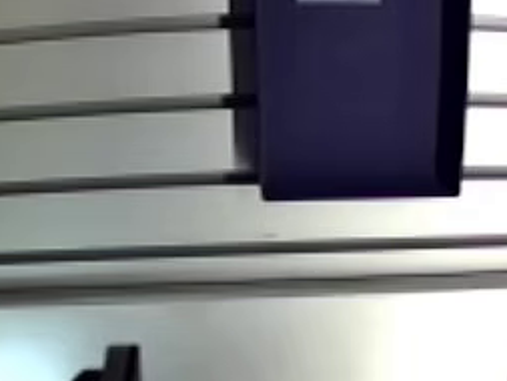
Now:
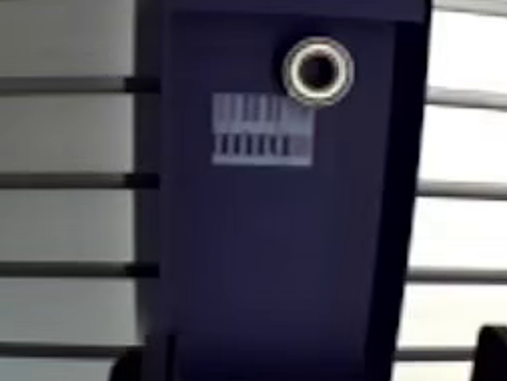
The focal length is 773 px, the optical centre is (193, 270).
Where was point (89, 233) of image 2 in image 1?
[190, 70]
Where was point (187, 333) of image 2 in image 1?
[279, 156]
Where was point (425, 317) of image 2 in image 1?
[486, 138]
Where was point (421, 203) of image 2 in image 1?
[475, 36]
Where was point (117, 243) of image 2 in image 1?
[216, 78]
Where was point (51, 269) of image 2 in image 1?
[156, 105]
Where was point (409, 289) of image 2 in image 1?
[470, 112]
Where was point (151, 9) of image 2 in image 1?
out of view
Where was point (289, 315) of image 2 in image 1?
[368, 136]
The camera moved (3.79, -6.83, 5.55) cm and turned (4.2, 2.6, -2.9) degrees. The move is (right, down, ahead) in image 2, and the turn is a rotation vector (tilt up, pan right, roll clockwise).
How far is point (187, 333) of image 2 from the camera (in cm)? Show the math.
Match in image 1: (279, 156)
Lens distortion: small
With the camera's turn undone = (279, 156) rotated by (-4.2, -2.6, 2.9) degrees = (247, 217)
Parallax in y = 217 - 333 = -116 px
Pixels from centre = 217 - 270 = -53 px
Depth = (focal length · move down - pixels from centre · move ahead) / parallax = (773 · (-6.83) - (-53) · 5.55) / (-116) = (-5279.59 - (-294.15)) / (-116) = -4985.44 / (-116) = 43.0 cm
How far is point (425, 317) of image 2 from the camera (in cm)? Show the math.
Match in image 1: (486, 138)
Lens distortion: too large to triangulate
Depth by eye ≈ 42.7 cm
